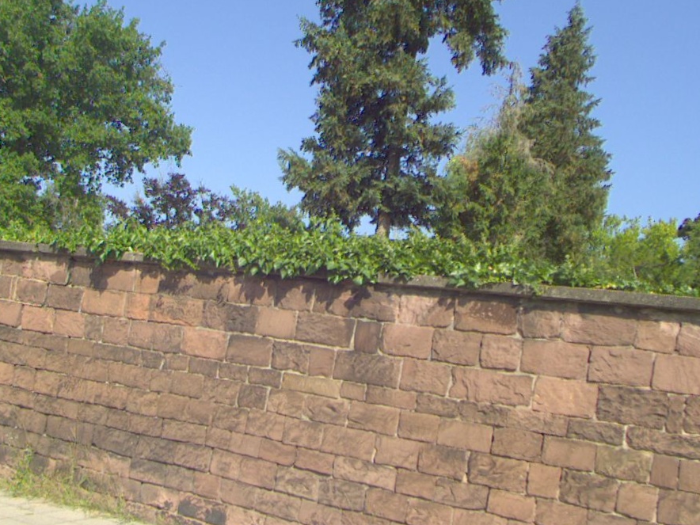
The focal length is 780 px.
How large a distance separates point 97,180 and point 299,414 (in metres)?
35.7

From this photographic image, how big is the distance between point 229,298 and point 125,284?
0.99 meters

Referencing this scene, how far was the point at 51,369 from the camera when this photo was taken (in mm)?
6344

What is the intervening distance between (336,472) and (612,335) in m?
1.92

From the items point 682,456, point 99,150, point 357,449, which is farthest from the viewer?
point 99,150

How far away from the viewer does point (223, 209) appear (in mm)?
55304

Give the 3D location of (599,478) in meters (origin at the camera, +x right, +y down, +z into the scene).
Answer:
(1.42, 1.20, 4.54)

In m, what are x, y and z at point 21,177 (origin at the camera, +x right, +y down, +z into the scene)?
(-12.43, -3.10, 28.91)

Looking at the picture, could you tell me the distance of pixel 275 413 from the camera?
5.42 m

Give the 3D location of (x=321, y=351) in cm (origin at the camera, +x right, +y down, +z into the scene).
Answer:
(-20, 59, 536)

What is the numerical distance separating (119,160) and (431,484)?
35.6 metres

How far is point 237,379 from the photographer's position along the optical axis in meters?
5.60

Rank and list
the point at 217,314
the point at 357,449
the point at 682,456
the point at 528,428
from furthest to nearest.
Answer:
the point at 217,314
the point at 357,449
the point at 528,428
the point at 682,456

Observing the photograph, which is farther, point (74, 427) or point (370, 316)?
point (74, 427)

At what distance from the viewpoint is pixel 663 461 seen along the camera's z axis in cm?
444

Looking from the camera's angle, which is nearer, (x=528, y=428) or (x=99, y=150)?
(x=528, y=428)

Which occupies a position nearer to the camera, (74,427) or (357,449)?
(357,449)

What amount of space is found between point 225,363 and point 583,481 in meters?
2.56

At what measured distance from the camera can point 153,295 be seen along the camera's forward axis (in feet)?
19.9

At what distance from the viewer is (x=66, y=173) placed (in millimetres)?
34137

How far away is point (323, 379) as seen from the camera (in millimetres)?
5335

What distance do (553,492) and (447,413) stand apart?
77 cm

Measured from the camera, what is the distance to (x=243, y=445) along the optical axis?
5497 millimetres
